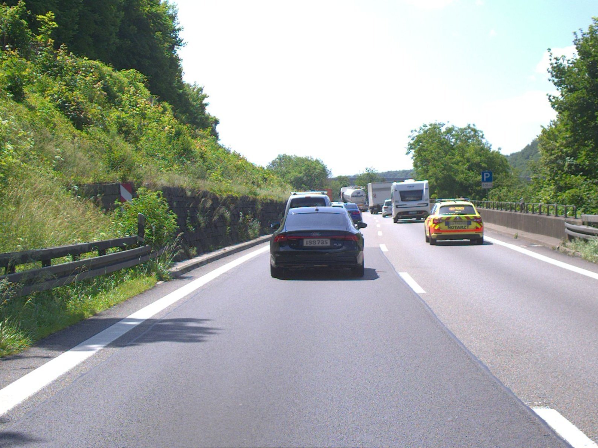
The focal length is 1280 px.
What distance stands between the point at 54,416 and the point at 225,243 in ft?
93.7

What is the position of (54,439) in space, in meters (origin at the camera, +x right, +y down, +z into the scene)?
(-1.57, 1.38, 8.24)

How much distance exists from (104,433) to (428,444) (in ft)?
6.97

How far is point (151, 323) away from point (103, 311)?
4.49ft

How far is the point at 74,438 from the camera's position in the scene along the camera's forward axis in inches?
326

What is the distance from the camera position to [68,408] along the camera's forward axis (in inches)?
366

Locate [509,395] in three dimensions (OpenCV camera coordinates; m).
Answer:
(1.67, 1.35, 10.15)

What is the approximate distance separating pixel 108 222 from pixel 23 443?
1767cm

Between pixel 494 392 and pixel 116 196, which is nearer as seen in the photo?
pixel 494 392

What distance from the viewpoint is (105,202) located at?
2727 centimetres

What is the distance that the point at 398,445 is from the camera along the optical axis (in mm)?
8016

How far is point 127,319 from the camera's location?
16.5 m

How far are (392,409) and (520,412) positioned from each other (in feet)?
3.05

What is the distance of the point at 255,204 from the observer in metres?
51.9

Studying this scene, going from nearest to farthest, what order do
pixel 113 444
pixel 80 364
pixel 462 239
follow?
pixel 113 444, pixel 80 364, pixel 462 239

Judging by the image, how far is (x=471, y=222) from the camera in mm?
41694

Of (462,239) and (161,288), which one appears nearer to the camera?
(161,288)

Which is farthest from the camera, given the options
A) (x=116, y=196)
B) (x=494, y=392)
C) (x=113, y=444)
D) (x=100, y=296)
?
(x=116, y=196)

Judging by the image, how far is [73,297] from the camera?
17.4 meters

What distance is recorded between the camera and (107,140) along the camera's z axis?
115 feet

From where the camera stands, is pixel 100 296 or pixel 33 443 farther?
pixel 100 296

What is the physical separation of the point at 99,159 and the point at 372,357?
19.4 metres

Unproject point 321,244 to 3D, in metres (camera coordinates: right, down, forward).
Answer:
(0.43, 0.39, 24.45)
